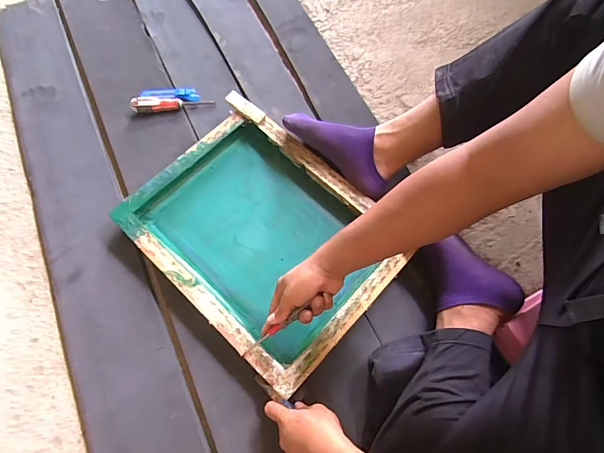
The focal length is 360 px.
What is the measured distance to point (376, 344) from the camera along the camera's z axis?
625 mm

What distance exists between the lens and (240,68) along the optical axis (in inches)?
32.74

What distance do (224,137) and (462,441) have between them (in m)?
0.64

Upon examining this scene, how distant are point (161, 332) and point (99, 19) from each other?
0.80 meters

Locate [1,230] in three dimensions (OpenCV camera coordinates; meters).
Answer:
(-0.597, 0.007, 0.722)

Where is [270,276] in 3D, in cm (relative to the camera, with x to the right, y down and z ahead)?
(-5.7, 9.1, 66.7)

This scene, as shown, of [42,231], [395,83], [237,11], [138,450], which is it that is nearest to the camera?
[138,450]

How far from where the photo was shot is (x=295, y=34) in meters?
0.89

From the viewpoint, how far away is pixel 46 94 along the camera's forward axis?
82.7 centimetres

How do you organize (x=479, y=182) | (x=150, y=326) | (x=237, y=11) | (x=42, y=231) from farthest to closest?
(x=237, y=11) > (x=42, y=231) > (x=150, y=326) > (x=479, y=182)

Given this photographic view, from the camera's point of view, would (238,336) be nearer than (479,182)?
No

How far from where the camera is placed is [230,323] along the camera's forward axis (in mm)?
604

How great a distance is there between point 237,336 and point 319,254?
8.11 inches

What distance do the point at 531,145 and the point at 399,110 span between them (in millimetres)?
500

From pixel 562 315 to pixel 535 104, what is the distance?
28.2 centimetres

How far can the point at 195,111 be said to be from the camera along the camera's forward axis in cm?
80.8

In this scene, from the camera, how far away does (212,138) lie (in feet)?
2.40

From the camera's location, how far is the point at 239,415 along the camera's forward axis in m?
0.58

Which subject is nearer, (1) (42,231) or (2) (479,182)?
(2) (479,182)

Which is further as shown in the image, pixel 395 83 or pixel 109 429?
pixel 395 83

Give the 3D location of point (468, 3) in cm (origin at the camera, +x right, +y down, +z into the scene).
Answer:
(41.8, -56.0, 91.3)

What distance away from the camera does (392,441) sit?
1.587ft

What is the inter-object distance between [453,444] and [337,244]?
0.29 metres
